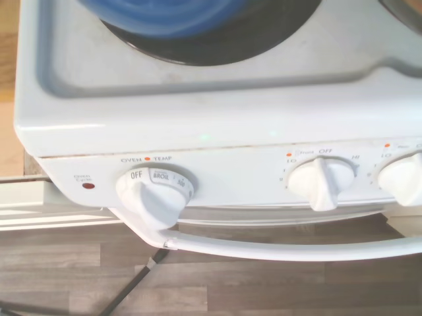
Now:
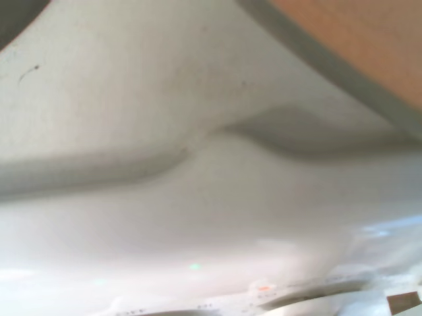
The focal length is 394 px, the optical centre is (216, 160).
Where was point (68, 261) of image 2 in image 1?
[324, 106]
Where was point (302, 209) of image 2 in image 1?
[413, 94]
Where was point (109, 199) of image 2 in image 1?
[338, 86]
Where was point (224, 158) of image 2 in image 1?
[382, 74]
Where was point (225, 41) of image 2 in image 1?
[380, 32]
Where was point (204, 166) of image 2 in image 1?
[374, 77]
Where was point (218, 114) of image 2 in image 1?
[376, 61]
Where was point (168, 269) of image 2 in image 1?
[358, 115]
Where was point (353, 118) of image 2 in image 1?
out of view
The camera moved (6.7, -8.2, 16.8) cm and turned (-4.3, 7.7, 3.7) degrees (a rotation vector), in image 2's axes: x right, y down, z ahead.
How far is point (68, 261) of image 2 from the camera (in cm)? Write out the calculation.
In image 1: (324, 106)
Lens distortion: small
Corrected for the turn = (324, 106) rotated by (4.3, -7.7, -3.7) degrees = (265, 72)
Shift in x = 265 - 68 = 197 px
Pixels from centre = 265 - 216 = 49 px
Depth = (focal length * move right - pixels from centre * move ahead) / shift = (394 * 6.7 - 49 * 16.8) / 197 = (2639.8 - 823.2) / 197 = 1816.6 / 197 = 9.2 cm
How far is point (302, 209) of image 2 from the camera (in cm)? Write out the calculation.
In image 1: (413, 94)
Lens distortion: small
Corrected for the turn = (413, 94) rotated by (4.3, -7.7, -3.7) degrees = (348, 57)
Shift in y = 57 - 209 = -152 px
Pixels from centre = 57 - 160 = -103 px
Depth = (focal length * move down - pixels from centre * move ahead) / shift = (394 * (-8.2) - (-103) * 16.8) / (-152) = (-3230.8 - (-1730.4)) / (-152) = -1500.4 / (-152) = 9.9 cm
